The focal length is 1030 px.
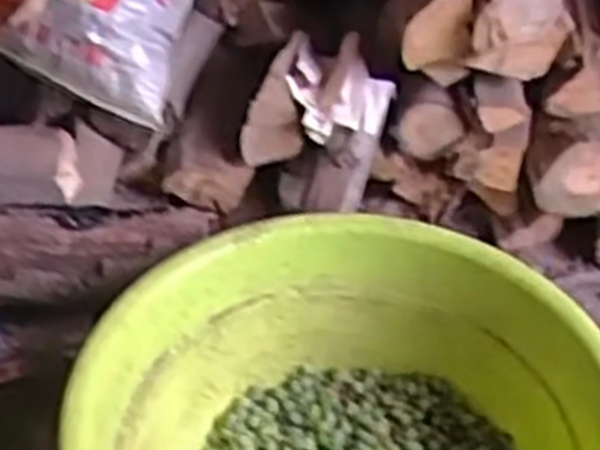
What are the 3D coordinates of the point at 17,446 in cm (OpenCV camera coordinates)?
(-30.0, 23.5, 109.0)

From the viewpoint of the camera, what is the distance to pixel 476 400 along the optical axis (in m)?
1.017

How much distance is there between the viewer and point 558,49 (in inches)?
39.51

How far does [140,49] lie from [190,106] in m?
0.163

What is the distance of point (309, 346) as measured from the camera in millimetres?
1055

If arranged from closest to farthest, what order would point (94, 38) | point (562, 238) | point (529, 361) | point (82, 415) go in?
1. point (82, 415)
2. point (529, 361)
3. point (94, 38)
4. point (562, 238)

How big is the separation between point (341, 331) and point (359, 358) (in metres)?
0.036

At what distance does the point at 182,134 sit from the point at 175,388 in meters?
0.309

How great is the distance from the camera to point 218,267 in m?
0.972

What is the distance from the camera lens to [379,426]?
99.6cm

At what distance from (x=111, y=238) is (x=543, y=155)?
466 mm

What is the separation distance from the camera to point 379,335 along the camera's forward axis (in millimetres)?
1035

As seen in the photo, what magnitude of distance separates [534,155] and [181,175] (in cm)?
38.8

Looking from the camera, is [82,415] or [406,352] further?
[406,352]

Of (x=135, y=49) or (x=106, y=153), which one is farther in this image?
(x=106, y=153)

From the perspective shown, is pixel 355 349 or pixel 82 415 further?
pixel 355 349

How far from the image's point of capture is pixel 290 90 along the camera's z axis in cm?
107.8

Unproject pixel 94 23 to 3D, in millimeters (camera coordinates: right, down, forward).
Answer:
(-208, -204, 1029)

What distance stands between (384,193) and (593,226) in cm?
23.7

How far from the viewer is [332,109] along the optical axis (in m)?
1.053

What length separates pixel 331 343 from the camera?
105.1cm

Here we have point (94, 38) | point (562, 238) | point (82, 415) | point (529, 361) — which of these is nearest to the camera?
point (82, 415)

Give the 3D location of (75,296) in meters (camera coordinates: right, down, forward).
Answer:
(-0.239, 0.076, 1.087)
